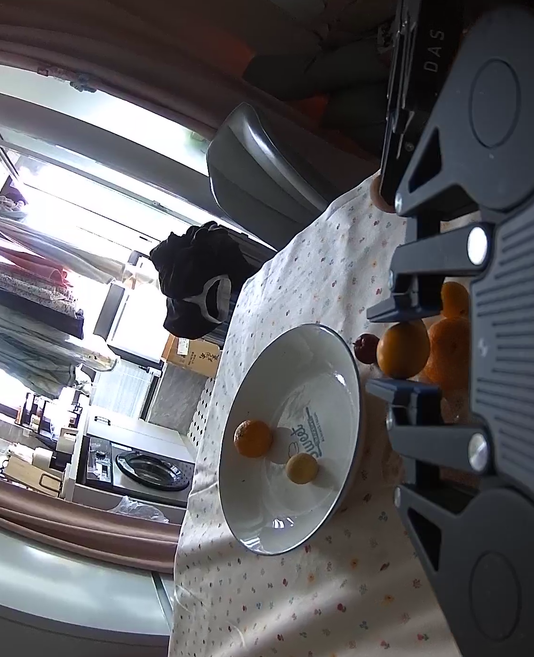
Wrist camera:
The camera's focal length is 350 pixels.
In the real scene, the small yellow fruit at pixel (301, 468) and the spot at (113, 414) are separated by 256.8 centimetres, point to point.
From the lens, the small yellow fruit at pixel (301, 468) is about 26.5 centimetres away.
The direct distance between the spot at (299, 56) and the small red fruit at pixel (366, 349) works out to 148.8 centimetres.
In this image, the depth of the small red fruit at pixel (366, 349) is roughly 26.6 centimetres.
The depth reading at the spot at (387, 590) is 16.5 centimetres.
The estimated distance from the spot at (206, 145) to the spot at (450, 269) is 127.4 centimetres.
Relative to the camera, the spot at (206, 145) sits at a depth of 113.4 centimetres.
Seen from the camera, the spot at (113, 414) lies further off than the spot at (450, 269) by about 239.7 centimetres.
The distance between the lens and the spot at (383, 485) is 21.3 centimetres.
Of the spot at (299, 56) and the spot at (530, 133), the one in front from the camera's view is the spot at (530, 133).
